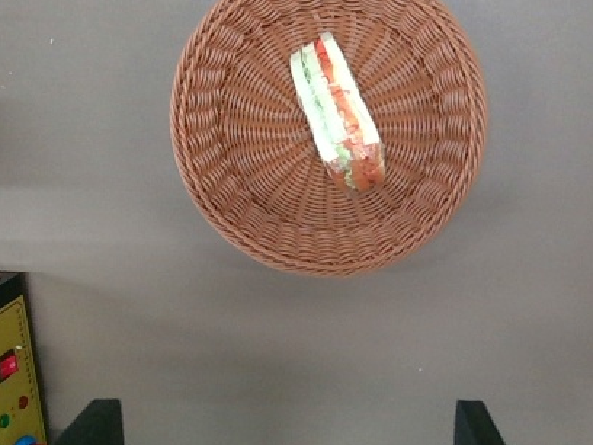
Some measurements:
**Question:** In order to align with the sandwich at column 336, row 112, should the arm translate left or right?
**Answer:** Right.

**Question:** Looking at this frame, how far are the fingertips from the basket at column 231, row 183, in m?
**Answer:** 0.432 m.

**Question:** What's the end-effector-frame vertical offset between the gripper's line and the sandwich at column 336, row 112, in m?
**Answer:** 0.096 m up.

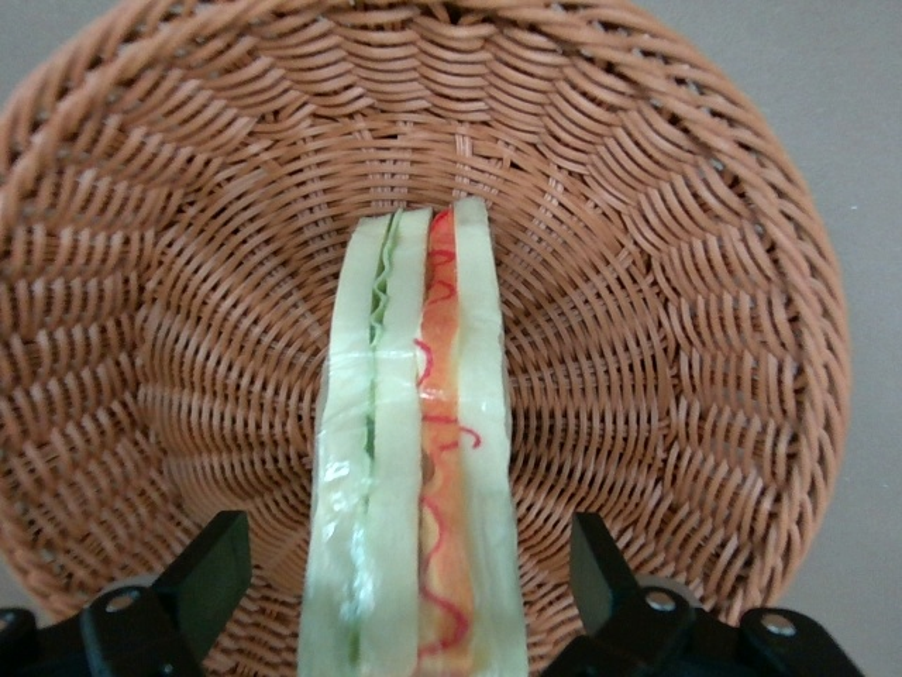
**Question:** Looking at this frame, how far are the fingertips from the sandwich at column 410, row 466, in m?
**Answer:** 0.037 m.

